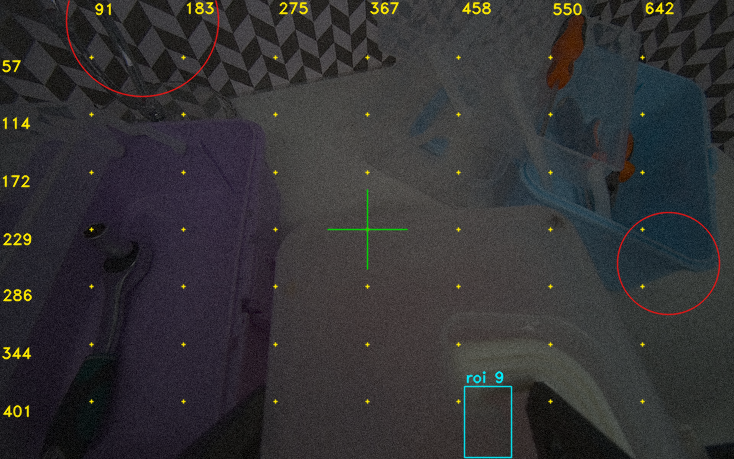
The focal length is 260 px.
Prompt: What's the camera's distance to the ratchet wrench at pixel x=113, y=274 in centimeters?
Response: 21.1 cm

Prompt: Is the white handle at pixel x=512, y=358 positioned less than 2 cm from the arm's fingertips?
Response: nope

